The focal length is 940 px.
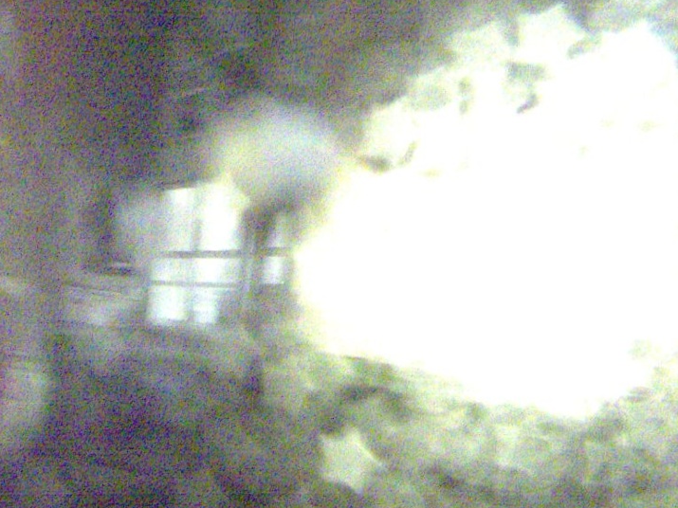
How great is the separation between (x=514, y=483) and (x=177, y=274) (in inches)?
417

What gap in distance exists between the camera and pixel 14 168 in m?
19.5

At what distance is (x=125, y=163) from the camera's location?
20975 mm

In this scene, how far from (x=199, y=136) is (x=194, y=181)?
836 millimetres

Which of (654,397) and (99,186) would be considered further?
(99,186)

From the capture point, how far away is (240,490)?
580 centimetres

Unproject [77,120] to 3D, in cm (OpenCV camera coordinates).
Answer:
(-571, -276, 2028)

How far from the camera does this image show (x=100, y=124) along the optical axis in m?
20.6

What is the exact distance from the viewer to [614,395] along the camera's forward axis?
11.7 meters

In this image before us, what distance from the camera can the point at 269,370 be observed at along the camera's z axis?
7.59 m

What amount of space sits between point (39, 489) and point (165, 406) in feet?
16.5

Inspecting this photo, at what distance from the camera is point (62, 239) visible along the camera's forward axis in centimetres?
2001

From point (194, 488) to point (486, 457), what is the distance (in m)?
5.19

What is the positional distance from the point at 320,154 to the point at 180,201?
12260mm

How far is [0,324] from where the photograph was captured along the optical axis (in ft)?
22.9

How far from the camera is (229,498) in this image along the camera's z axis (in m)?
5.70

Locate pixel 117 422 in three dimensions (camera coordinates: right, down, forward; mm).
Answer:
(-3311, 2398, 13528)

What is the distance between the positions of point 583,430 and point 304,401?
3.50 m

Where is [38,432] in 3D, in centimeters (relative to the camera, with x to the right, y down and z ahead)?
(-236, 134, 708)

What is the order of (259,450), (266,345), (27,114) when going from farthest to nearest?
(27,114)
(266,345)
(259,450)

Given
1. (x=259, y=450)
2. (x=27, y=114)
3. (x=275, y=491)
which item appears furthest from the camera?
(x=27, y=114)

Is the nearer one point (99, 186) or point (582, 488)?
point (582, 488)

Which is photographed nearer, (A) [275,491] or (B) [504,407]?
(A) [275,491]
